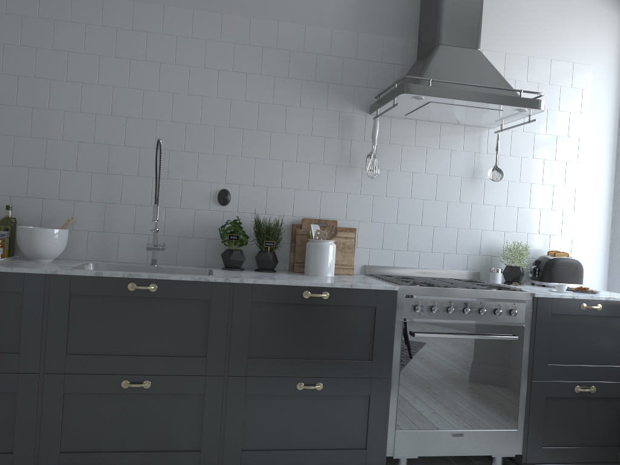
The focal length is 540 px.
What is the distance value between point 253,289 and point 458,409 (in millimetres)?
1266

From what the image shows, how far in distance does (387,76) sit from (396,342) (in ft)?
5.45

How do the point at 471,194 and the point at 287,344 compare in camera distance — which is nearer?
the point at 287,344

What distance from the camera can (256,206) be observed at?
323 centimetres

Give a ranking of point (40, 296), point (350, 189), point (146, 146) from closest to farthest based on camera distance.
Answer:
1. point (40, 296)
2. point (146, 146)
3. point (350, 189)

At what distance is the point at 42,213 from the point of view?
3.01 meters

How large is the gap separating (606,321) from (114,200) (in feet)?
9.40

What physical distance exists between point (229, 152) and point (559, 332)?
2130mm

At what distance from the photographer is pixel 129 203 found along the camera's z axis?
3093 millimetres

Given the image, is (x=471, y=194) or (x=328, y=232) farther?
(x=471, y=194)

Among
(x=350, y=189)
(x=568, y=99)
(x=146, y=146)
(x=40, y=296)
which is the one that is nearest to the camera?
(x=40, y=296)

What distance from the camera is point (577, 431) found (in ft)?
9.78

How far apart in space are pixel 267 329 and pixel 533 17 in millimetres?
2701

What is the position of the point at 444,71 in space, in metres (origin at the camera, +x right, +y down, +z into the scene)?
(0.75, -0.90, 2.99)

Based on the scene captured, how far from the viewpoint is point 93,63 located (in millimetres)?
3044

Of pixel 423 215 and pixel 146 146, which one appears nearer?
pixel 146 146

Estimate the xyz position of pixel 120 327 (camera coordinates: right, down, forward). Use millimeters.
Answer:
(-887, 447, 2516)

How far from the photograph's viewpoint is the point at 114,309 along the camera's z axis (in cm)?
251

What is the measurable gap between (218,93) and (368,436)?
2.09 m

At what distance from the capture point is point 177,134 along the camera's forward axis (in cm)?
314

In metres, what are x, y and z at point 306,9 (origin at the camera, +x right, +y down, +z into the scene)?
(-0.02, -1.35, 3.27)

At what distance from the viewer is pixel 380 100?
10.3 feet

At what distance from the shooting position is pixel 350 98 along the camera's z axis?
3.33 metres
